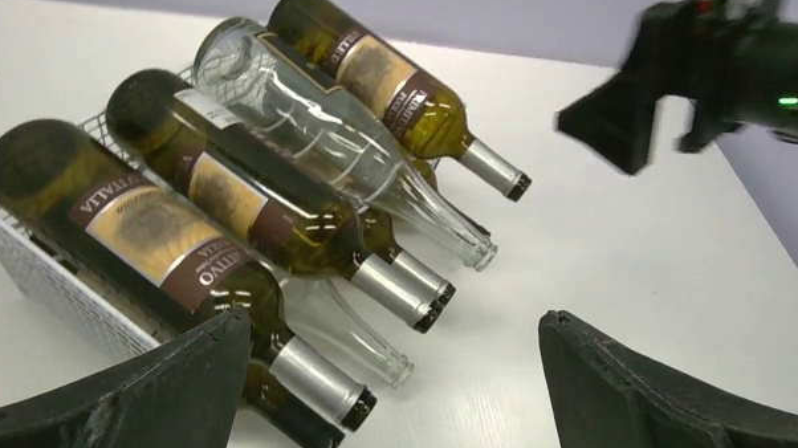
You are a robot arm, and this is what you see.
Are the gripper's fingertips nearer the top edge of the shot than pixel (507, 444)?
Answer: Yes.
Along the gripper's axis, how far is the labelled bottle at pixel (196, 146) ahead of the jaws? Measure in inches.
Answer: Estimated 8.6in.
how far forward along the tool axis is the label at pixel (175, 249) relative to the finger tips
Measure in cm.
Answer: I'd say 12.4cm.
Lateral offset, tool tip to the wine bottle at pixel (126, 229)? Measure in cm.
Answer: Estimate: 17.2cm to the left.
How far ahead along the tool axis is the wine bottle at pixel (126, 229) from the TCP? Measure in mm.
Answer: That'd be 132mm.
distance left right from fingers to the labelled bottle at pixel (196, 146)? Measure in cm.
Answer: Something like 15.4cm to the left.
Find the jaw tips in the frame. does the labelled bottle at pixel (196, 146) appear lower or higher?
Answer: In the frame, the labelled bottle at pixel (196, 146) appears higher than the jaw tips.
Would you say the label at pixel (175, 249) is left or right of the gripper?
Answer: left
